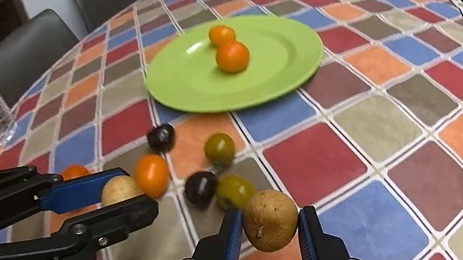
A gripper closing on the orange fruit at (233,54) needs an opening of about 0.039 m.
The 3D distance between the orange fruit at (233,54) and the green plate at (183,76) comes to 0.074 m.
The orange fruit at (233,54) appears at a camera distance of 0.293 m.
